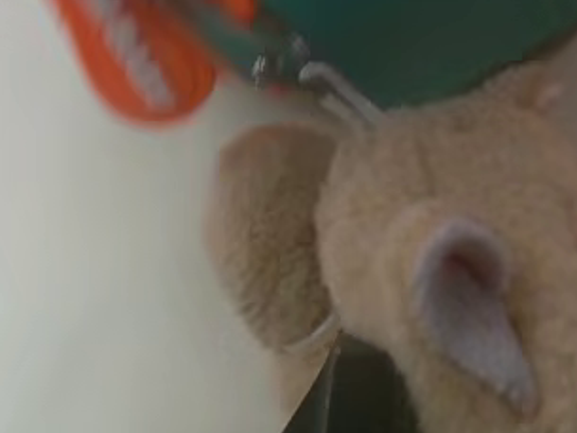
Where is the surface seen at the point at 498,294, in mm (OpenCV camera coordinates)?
(20, 7, 69)

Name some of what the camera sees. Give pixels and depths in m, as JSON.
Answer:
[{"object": "tan plush charm", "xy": [458, 292], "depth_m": 0.069}]

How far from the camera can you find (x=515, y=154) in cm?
8.5

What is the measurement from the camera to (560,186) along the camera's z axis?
83 mm

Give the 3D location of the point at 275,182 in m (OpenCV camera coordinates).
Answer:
(-0.002, -0.005, 0.105)

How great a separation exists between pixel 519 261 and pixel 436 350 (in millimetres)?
13

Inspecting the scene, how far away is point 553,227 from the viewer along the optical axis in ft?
0.25

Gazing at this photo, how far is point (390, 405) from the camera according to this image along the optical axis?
0.06 m

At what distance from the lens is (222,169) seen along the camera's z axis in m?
0.11

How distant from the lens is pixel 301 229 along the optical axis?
0.10 meters

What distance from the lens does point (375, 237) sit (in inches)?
3.06

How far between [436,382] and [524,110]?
4.3cm

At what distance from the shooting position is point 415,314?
0.07 m
